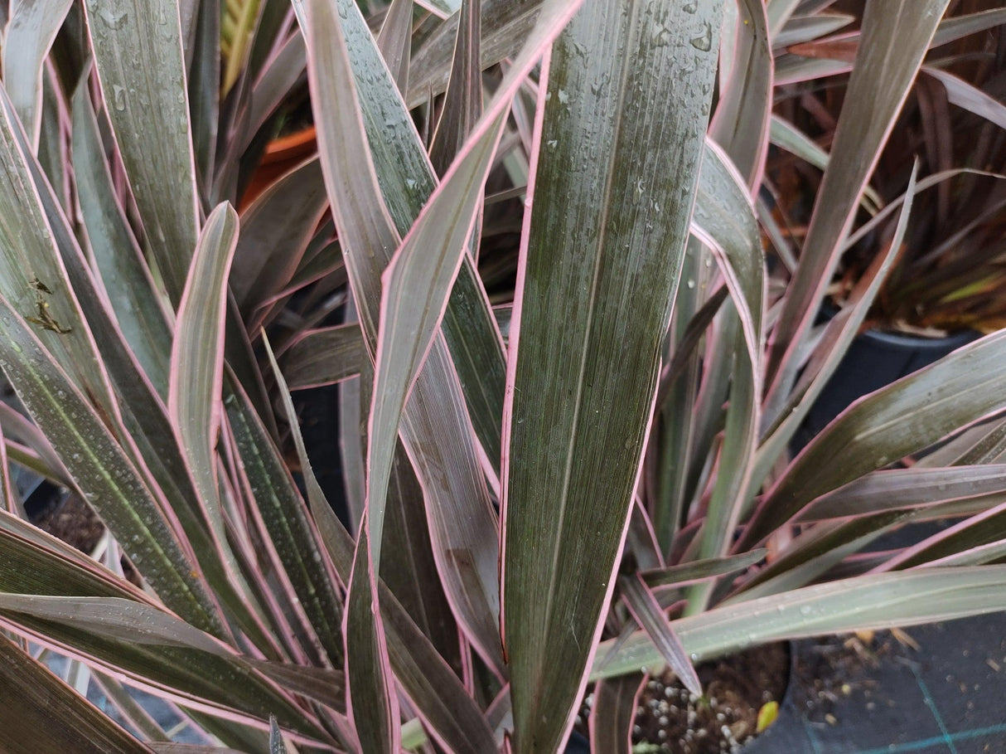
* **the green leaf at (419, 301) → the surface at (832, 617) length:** 15 inches.
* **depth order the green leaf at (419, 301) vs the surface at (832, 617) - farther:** The surface at (832, 617).
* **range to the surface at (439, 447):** 22 inches.
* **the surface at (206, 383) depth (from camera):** 22 inches.
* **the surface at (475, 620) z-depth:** 25 inches.
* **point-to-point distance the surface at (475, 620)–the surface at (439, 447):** 6 inches.
